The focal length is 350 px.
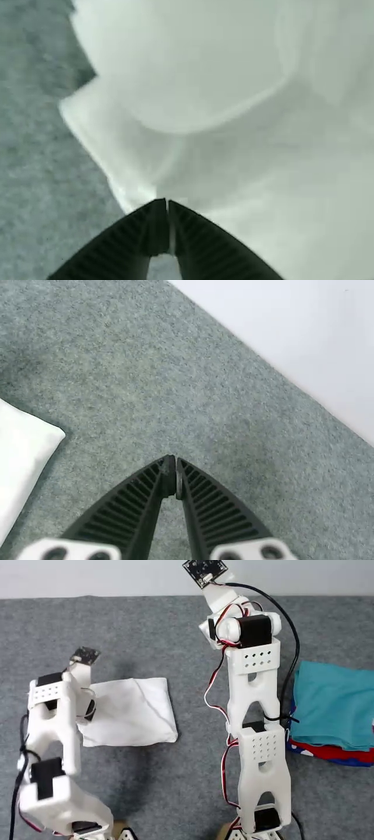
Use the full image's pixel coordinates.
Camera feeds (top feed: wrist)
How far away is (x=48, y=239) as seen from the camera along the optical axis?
158mm

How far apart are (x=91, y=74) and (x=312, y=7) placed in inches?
3.28

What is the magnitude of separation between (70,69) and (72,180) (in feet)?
0.153

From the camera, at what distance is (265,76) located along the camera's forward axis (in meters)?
0.132

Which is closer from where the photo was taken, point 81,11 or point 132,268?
point 132,268

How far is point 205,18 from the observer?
0.126m

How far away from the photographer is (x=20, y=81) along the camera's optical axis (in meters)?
0.136

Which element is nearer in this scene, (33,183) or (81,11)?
(81,11)

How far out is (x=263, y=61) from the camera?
0.130 metres

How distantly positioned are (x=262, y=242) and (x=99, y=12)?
0.360 ft

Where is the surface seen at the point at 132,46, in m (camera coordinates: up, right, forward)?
(0.034, -0.020, 0.130)

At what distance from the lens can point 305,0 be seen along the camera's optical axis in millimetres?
123

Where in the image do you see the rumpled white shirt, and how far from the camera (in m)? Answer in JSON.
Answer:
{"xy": [250, 117], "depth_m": 0.136}

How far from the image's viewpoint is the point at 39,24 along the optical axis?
0.129 m

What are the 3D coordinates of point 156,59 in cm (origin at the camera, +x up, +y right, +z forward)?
(3.0, -1.1, 13.1)

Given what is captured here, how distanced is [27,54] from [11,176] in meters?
0.052

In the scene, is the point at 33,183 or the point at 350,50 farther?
the point at 33,183

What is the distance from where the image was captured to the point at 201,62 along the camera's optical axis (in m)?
0.131
